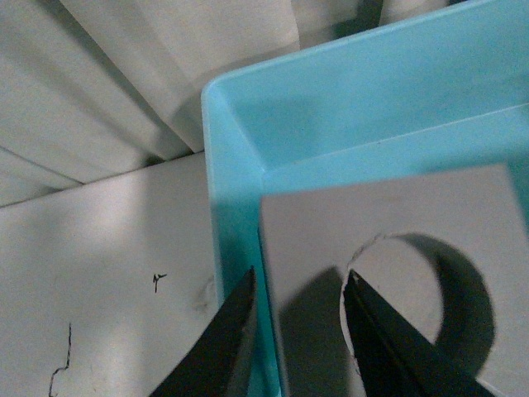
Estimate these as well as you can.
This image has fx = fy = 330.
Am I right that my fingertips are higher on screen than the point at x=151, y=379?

Yes

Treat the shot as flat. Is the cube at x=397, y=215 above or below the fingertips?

Above

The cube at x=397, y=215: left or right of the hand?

Right

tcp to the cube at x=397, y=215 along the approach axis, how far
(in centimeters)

1.6 centimeters

